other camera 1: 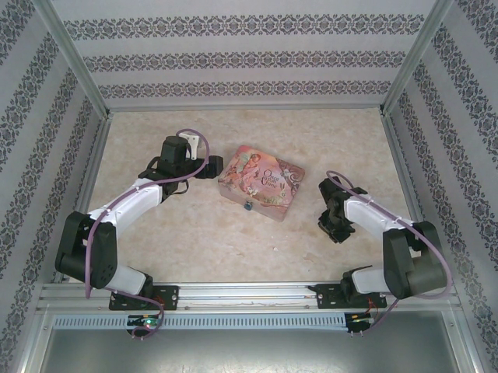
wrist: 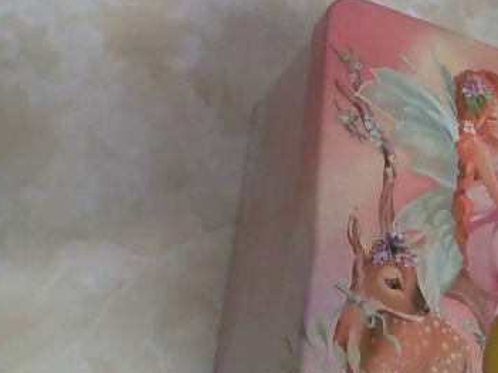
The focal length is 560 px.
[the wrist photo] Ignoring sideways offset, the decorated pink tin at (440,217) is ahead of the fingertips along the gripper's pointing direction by 0.090 m.
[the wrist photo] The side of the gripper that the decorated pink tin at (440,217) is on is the right.
